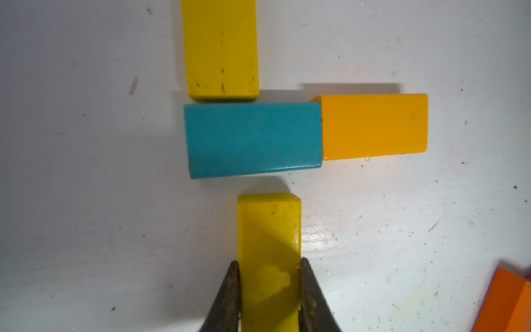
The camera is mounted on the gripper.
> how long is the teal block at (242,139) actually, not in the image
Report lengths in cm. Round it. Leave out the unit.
6
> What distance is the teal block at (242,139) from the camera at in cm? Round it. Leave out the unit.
8
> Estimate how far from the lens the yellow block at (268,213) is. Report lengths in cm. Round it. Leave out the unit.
8
